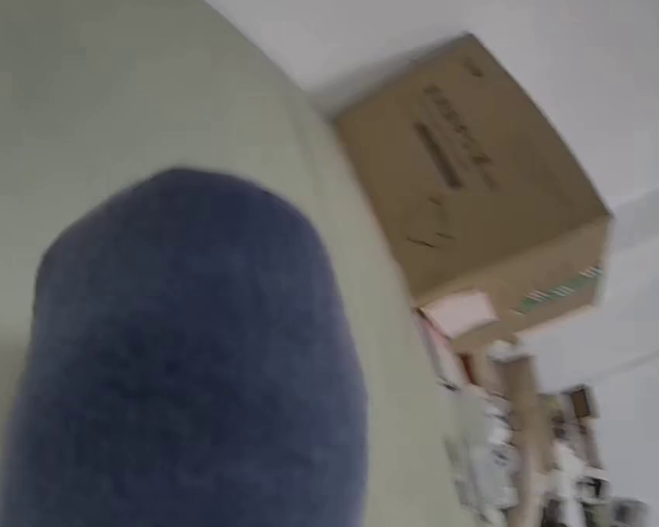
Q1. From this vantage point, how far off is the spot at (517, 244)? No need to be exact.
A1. 92 centimetres.

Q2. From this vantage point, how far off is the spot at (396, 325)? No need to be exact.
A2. 74 centimetres.

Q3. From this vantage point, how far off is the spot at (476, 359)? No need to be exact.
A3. 146 centimetres.

